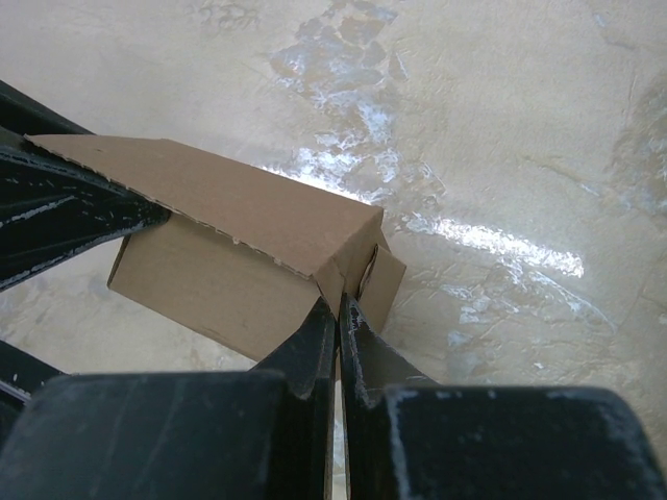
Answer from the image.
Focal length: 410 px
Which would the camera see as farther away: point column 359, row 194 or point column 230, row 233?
point column 359, row 194
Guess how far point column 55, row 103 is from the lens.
33.7 cm
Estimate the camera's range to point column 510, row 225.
23.5 cm
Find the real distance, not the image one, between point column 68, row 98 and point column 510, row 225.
35.5 cm
